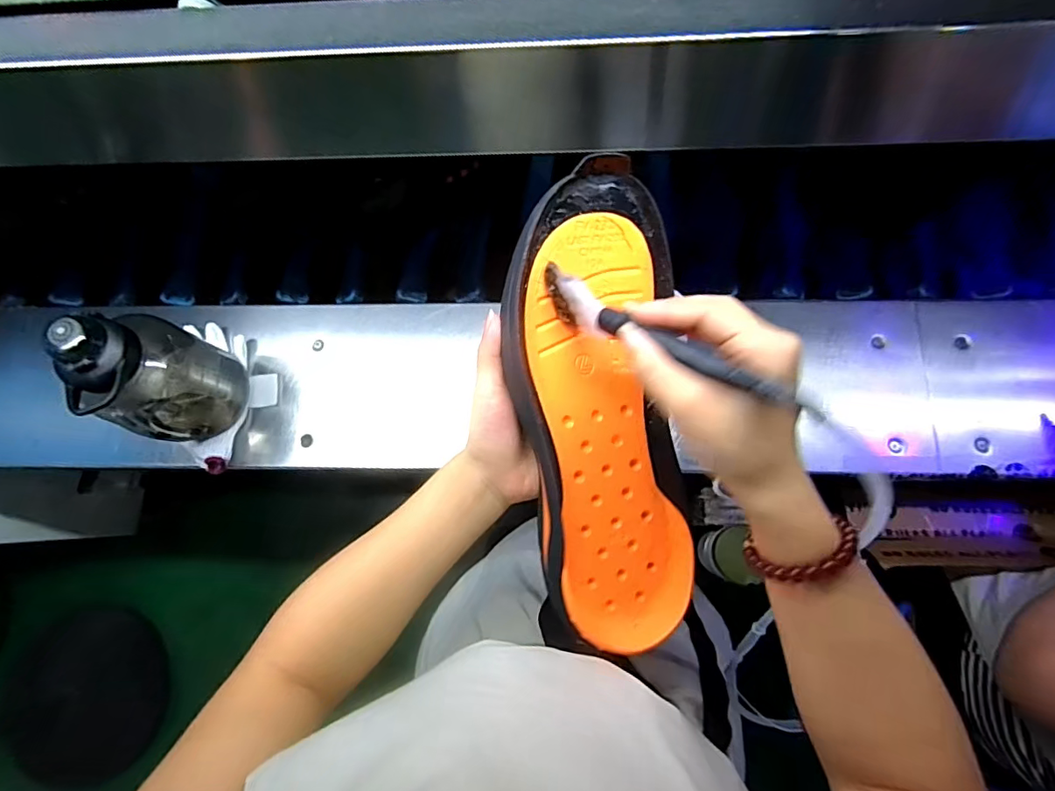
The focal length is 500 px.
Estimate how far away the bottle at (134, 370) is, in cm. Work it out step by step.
Endpoints: (44, 340), (248, 403)
Actual size ~ 25.0 cm
Apparent size = sqrt((248 - 44)**2 + (403 - 340)**2) = 214 px
Distance = focal length * actual size / apparent size = 500 * 25.0 / 214 = 58.4 cm
